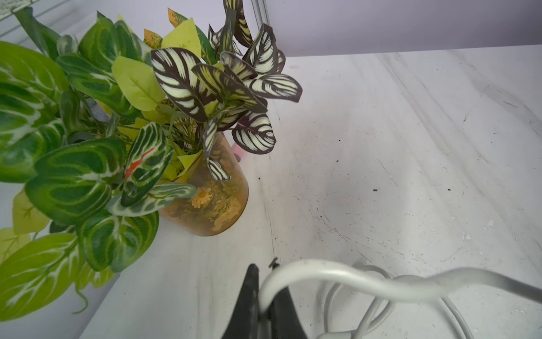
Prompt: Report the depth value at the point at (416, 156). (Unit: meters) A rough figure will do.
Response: Maybe 0.32 meters.

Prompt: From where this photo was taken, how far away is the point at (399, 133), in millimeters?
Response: 358 millimeters from the camera.

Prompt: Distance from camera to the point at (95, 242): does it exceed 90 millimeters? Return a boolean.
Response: true

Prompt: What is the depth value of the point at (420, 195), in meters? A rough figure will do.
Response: 0.29 meters.

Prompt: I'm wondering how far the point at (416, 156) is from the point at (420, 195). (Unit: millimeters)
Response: It's about 69 millimeters.

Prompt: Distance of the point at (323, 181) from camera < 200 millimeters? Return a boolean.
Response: false

